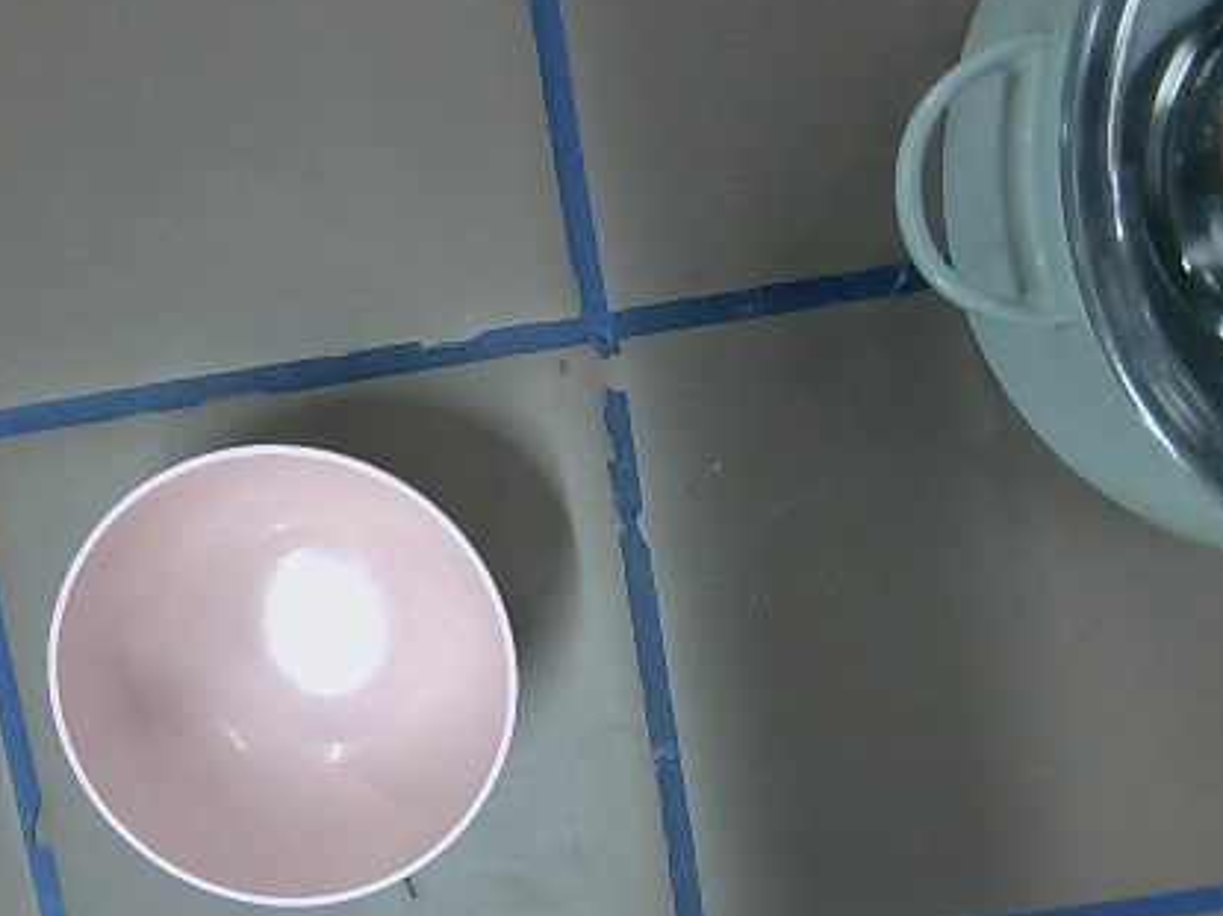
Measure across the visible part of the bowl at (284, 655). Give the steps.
Real span ≈ 14.8 cm
Edges: (282, 446), (282, 905)
Apparent span = 905 - 446 = 459 px
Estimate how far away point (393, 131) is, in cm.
46.8
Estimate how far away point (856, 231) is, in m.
0.464
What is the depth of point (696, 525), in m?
0.482
